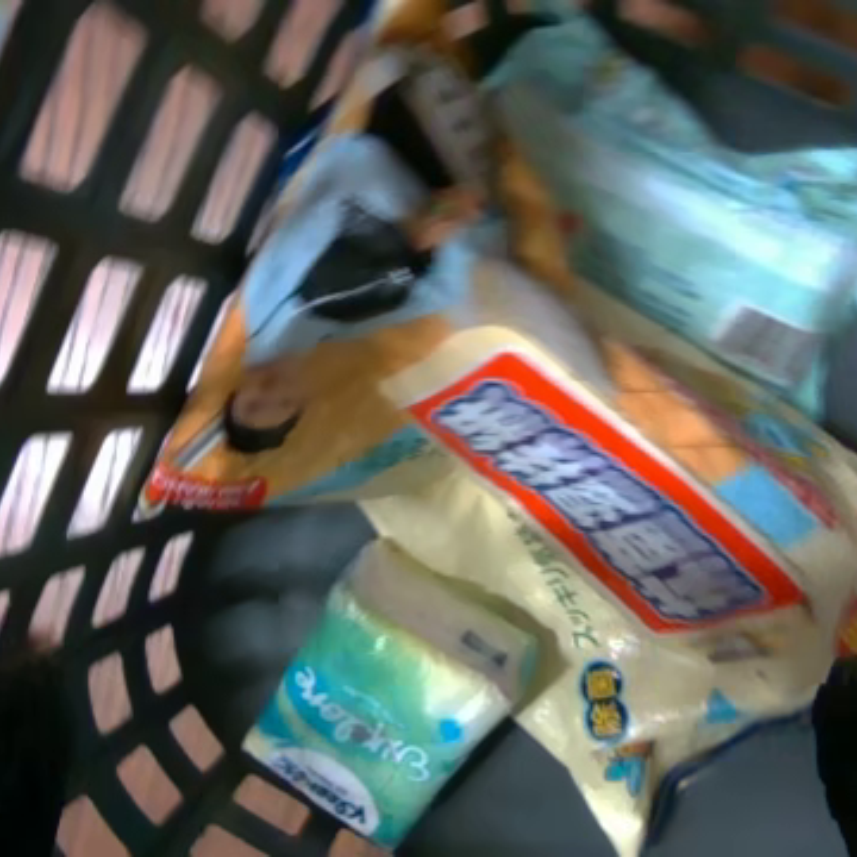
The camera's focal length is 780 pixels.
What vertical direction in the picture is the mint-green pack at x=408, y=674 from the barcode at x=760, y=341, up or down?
Down.
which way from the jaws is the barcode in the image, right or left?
Right.
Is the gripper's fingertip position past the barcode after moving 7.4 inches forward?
Yes.
